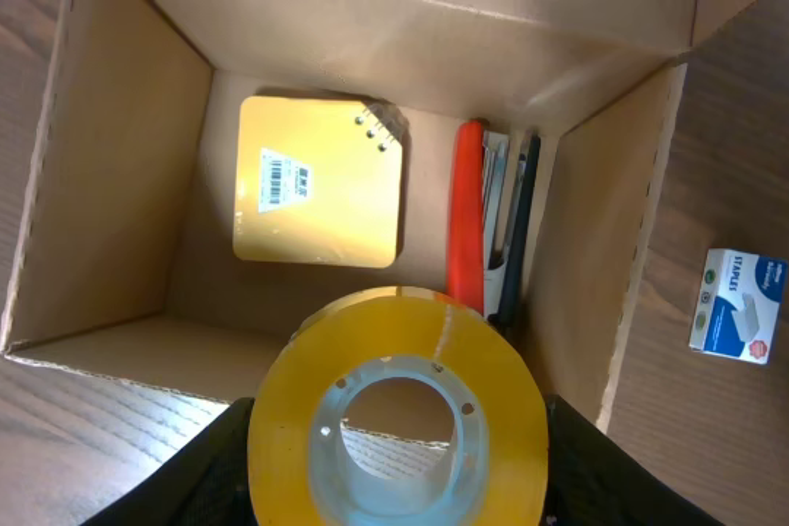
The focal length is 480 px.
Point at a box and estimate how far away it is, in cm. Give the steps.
Position in the image: (744, 276)
Opposite edges: (728, 357), (749, 254)
Apparent size = √((749 − 728)² + (357 − 254)²) = 105 px
Real size ≈ 5.1 cm
Depth = focal length × real size ÷ apparent size = 480 × 5.1 ÷ 105 = 23.3 cm
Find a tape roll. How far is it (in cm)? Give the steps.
Position in the image: (390, 333)
Opposite edges: (254, 406), (544, 406)
Apparent size = 544 − 254 = 290 px
Real size ≈ 4.8 cm
Depth = focal length × real size ÷ apparent size = 480 × 4.8 ÷ 290 = 7.9 cm
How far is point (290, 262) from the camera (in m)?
0.23
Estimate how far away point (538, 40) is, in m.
0.15
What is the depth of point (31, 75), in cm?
24.6
